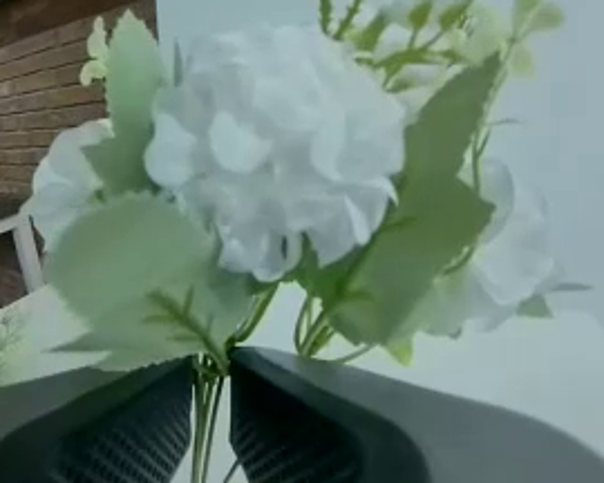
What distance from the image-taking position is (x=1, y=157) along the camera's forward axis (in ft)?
2.77

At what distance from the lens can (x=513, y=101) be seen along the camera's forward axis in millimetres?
528

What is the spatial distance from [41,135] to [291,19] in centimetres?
85.0

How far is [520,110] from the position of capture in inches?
20.96

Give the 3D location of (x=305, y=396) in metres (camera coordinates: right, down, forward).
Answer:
(0.002, 0.037, 0.080)

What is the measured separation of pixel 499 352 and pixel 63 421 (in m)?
0.50

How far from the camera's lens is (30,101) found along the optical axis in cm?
73.1

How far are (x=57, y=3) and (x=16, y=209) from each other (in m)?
0.67

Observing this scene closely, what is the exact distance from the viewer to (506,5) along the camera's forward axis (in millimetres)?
468

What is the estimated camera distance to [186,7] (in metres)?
0.40

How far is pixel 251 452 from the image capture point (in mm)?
97

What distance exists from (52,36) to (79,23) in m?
0.12

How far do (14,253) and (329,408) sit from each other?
56.14 inches

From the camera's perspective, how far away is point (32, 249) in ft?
2.96

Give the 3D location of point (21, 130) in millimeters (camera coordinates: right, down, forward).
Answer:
(-865, -327, 781)

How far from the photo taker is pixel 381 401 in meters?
0.08

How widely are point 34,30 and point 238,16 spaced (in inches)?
29.56

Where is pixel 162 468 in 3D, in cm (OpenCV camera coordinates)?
(-3.8, 7.1, 9.0)
